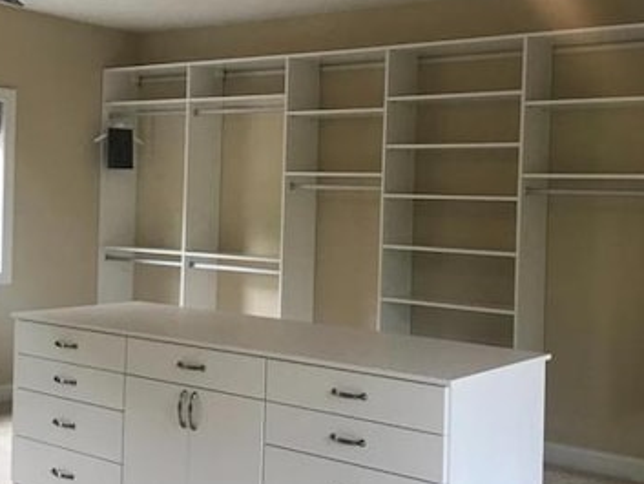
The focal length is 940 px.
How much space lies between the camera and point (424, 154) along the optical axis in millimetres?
5709

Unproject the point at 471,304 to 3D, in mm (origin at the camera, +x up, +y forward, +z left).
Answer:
(-361, 5501, -874)

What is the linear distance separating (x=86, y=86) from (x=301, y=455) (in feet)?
14.1

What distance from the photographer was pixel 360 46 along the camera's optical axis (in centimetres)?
603

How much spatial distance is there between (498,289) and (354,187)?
116cm

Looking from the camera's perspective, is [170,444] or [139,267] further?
[139,267]

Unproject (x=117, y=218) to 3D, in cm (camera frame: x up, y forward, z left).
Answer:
(18, 710, 154)

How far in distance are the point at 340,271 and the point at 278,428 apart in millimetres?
2812

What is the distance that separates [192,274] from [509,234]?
2386mm

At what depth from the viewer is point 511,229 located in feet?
17.6

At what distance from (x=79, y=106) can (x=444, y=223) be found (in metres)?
2.85

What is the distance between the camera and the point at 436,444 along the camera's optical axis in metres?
2.97

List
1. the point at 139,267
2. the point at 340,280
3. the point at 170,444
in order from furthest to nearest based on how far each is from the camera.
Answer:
the point at 139,267 > the point at 340,280 > the point at 170,444

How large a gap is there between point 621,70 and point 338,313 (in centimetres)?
232

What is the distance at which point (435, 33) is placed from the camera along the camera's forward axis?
18.7ft

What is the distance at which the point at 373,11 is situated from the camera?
5.97 meters

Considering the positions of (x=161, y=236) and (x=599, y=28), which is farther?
(x=161, y=236)

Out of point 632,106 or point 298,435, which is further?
point 632,106

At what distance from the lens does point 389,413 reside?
3076 mm

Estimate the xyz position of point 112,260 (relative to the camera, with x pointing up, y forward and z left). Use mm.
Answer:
(-136, 7081, 1577)

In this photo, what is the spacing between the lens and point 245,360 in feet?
11.3

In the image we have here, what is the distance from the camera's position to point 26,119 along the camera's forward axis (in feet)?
21.0

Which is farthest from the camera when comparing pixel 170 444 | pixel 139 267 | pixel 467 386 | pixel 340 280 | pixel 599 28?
pixel 139 267
